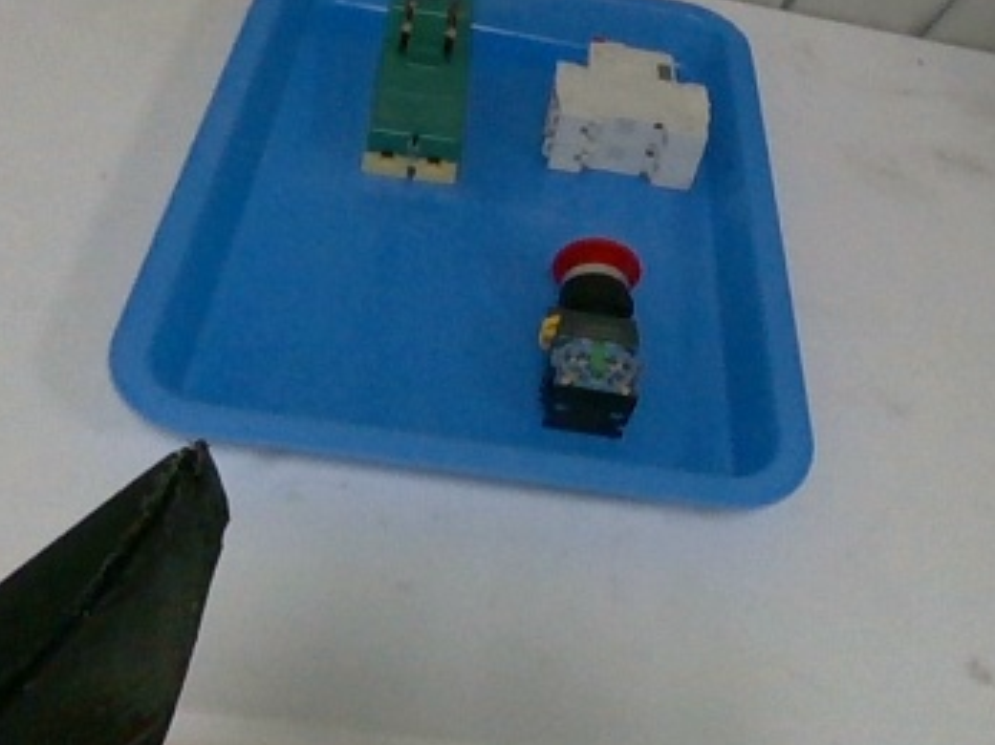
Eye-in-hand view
Give me the depth of the blue tray at (248, 336).
Options: 45.2 cm | 68.2 cm
Answer: 45.2 cm
Width of the white blocky component at (629, 113) please.
Options: 3.5 cm | 7.6 cm
Answer: 7.6 cm
The green-topped cream block at (417, 58) and the button at (592, 342): which one is nearer to the camera?
Options: the green-topped cream block | the button
Answer: the button
What's the camera depth reading for the white blocky component at (629, 113)?
Options: 24.9 cm | 36.9 cm | 54.7 cm
Answer: 54.7 cm
How far are the button at (592, 342) and the green-topped cream block at (417, 58) from each other?
Options: 53.5 cm | 18.2 cm | 31.2 cm | 10.6 cm
Answer: 18.2 cm
